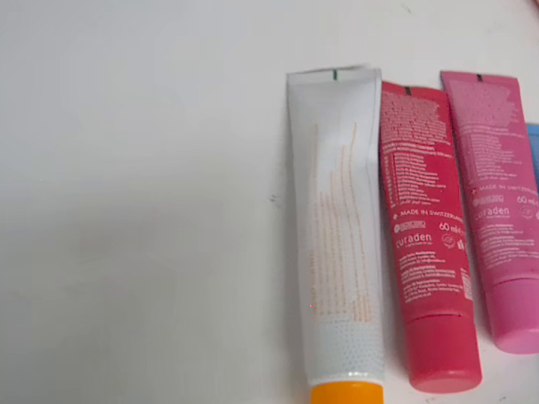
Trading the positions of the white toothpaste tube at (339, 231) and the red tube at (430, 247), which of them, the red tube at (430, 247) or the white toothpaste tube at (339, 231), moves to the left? the red tube
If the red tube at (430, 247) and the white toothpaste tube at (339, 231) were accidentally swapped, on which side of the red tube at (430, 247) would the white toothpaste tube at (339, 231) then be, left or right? right
